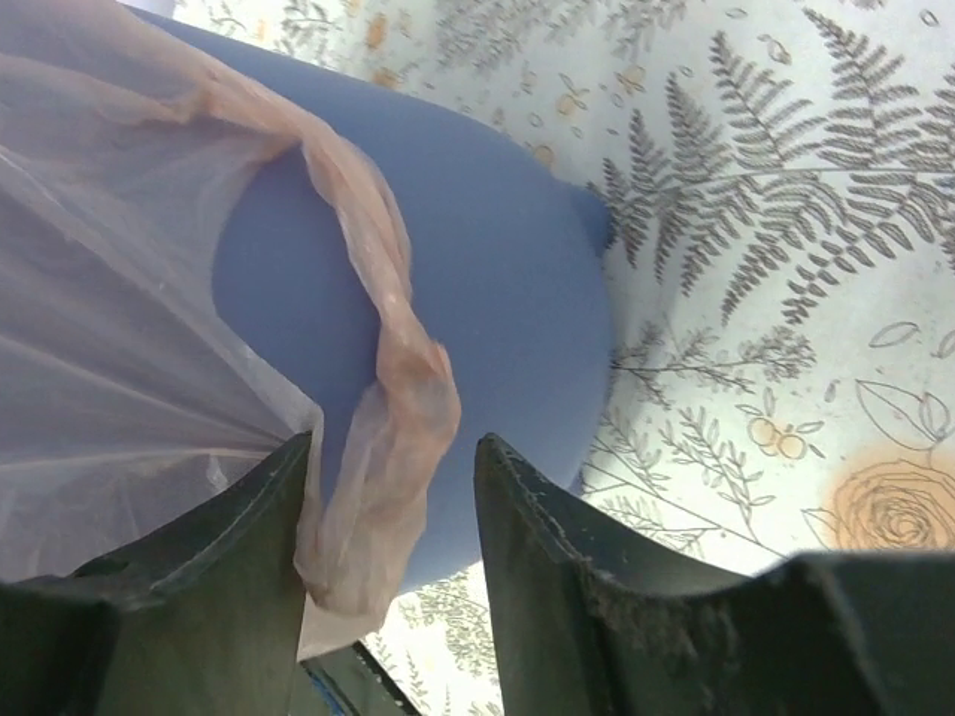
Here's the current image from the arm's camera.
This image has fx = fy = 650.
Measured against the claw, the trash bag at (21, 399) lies left.
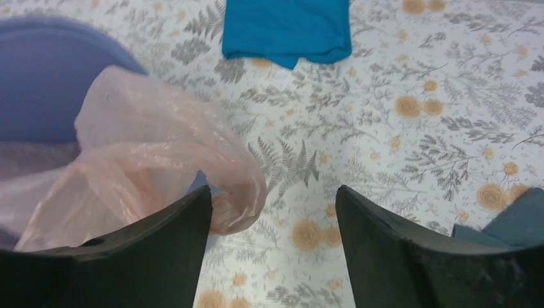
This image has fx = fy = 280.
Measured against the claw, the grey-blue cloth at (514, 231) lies right.
